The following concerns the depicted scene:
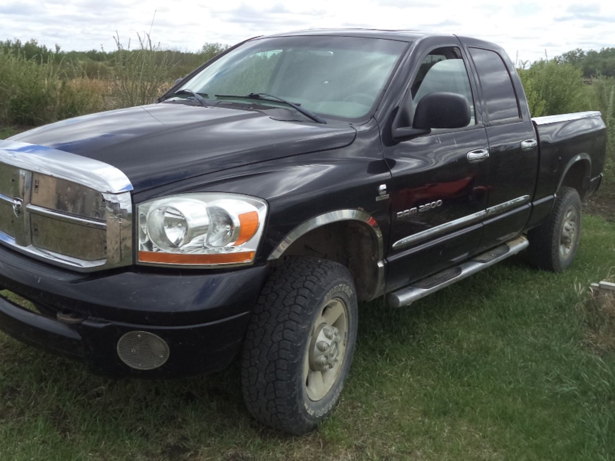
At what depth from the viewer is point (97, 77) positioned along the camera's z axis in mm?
14501

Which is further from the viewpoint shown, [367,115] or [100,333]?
[367,115]

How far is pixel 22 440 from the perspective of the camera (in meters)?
2.83

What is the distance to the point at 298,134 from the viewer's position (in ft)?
10.2

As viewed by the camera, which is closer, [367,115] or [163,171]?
[163,171]

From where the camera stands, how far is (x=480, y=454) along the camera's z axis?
3.02 meters

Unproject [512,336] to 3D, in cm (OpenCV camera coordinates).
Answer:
(132, 68, 425)

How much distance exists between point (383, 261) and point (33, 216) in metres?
1.70

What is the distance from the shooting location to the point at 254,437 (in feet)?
9.85

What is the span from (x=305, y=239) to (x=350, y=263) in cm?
39

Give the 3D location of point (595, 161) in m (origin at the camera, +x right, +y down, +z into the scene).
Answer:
(2.52, -0.60, 5.80)

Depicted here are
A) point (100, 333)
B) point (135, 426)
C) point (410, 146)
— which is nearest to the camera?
point (100, 333)

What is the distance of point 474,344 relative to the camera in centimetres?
410

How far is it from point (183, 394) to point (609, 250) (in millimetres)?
4712

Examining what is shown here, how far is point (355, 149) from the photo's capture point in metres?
3.25

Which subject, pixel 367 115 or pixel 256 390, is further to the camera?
pixel 367 115

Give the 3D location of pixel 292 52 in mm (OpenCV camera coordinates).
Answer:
(-92, -1088, 4026)

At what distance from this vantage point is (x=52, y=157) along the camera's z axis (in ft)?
8.89

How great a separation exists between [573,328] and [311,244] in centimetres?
208

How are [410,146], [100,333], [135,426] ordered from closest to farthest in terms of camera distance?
1. [100,333]
2. [135,426]
3. [410,146]

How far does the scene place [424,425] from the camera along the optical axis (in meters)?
3.20

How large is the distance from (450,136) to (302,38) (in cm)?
111

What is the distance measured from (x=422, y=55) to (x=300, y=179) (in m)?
1.45
